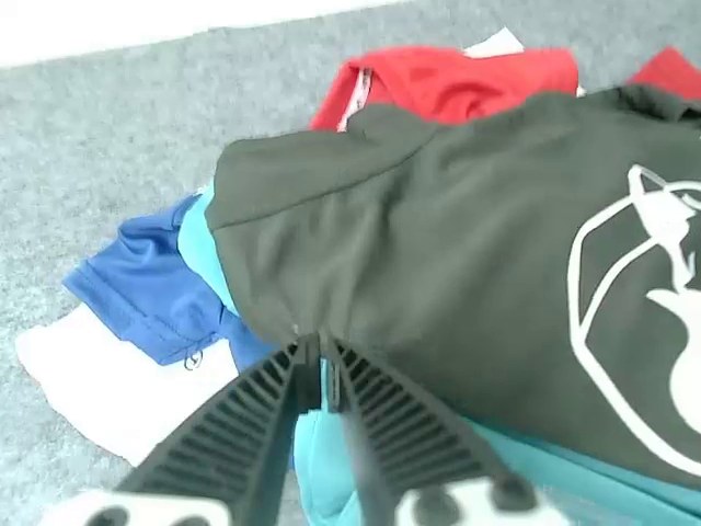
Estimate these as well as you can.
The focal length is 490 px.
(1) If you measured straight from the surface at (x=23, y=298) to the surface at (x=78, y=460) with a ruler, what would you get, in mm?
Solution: Looks like 117 millimeters.
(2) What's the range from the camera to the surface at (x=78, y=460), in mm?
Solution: 235 millimeters.
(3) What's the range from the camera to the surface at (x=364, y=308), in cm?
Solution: The surface at (x=364, y=308) sits about 19.6 centimeters away.
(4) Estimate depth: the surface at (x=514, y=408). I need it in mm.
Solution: I'd say 190 millimeters.
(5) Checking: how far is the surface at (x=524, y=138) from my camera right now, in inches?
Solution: Somewhere near 9.8 inches.
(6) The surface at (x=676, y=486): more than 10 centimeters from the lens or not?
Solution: Yes.
